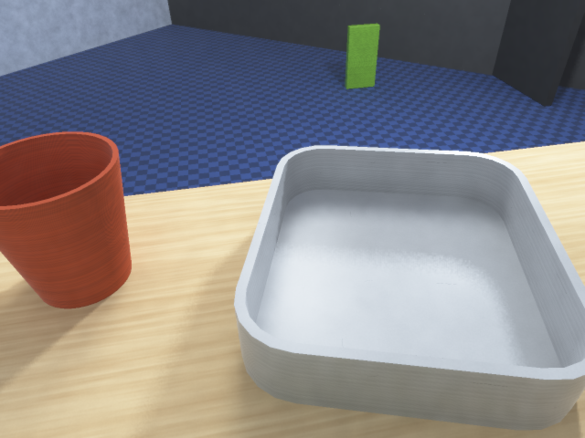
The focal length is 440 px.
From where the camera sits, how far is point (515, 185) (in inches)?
11.64

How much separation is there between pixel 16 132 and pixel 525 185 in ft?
7.612

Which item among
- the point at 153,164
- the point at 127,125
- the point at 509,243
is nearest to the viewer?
the point at 509,243

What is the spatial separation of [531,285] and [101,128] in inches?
84.48

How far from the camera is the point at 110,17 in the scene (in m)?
3.196

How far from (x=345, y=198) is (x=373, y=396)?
0.174 metres

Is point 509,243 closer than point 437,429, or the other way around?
point 437,429

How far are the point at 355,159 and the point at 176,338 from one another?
0.182 metres

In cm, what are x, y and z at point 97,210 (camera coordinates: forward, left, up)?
(22.9, 10.2, 0.5)

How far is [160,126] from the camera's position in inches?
81.61

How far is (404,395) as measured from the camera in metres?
0.193

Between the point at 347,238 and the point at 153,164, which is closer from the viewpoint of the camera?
the point at 347,238

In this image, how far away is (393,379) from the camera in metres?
0.187

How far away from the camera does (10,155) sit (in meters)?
0.256

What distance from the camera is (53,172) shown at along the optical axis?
0.895 feet

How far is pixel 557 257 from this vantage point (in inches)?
9.07

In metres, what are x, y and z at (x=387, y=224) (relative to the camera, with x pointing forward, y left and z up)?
(0.314, -0.068, -0.004)
